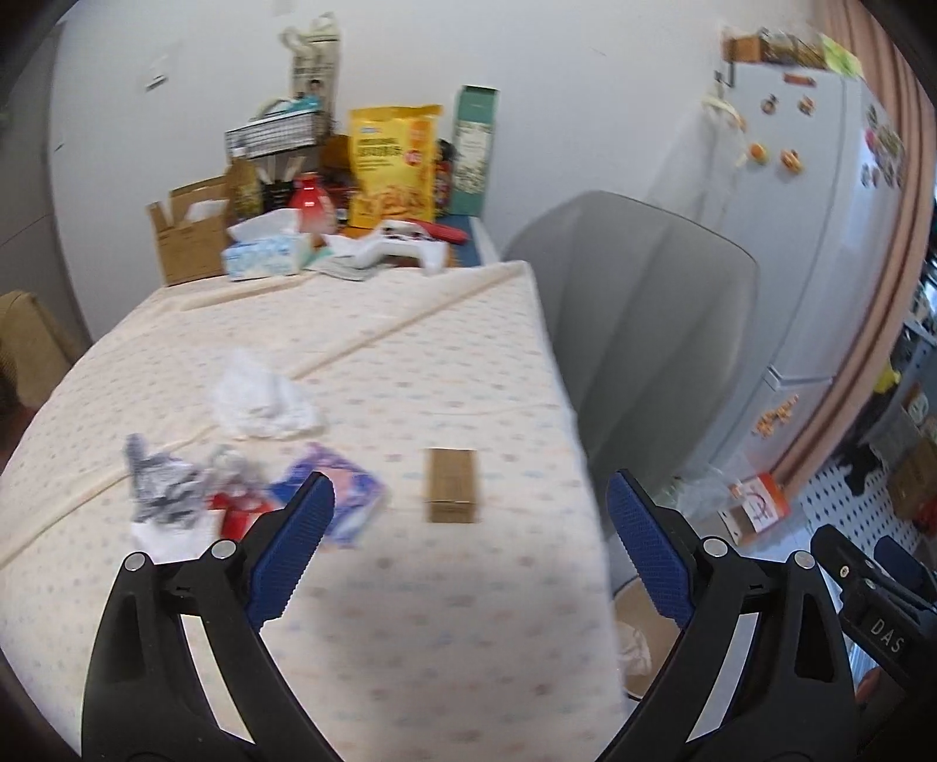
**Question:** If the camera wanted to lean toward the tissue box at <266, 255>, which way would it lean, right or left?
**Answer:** left

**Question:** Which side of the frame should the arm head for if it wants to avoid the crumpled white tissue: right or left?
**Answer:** right

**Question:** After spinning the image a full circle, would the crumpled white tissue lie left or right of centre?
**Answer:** left

